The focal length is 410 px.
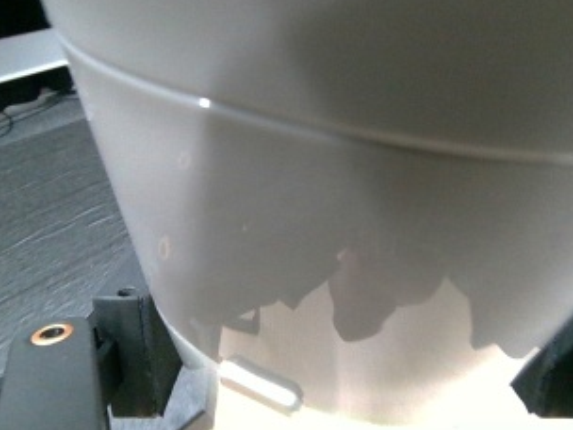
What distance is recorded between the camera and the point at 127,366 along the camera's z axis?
0.08m

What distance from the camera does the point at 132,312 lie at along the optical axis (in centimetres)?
7.3

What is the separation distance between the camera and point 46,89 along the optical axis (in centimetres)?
187.6

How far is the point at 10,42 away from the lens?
5.178 feet

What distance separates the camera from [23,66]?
164.7cm

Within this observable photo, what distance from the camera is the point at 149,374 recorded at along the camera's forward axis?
7.7cm
